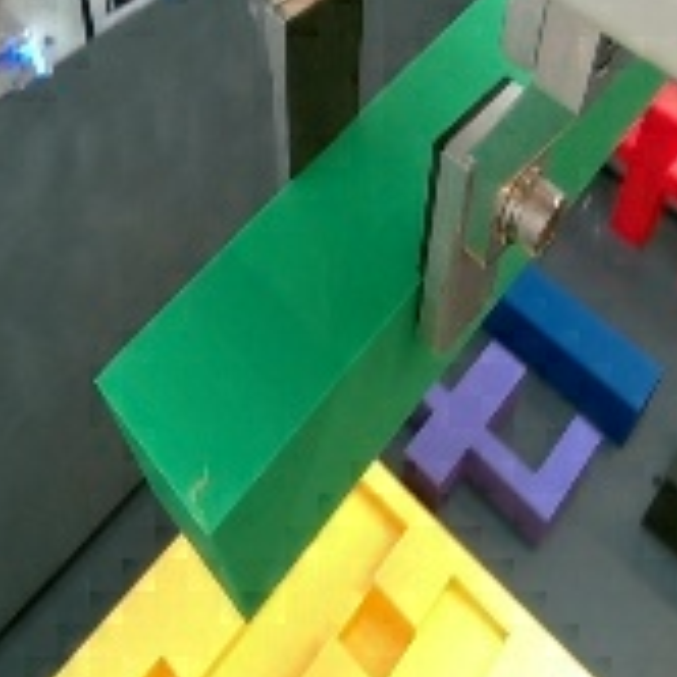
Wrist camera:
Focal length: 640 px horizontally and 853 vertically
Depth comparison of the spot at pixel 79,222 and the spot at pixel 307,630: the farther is the spot at pixel 79,222.
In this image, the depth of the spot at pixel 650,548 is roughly 43cm.
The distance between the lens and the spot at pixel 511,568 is 42cm.
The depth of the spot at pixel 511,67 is 19cm.
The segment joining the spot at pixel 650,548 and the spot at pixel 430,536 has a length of 17cm.
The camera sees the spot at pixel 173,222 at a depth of 46cm.
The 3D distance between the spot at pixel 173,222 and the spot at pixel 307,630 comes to 24cm.
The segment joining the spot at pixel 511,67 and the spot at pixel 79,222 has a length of 33cm.
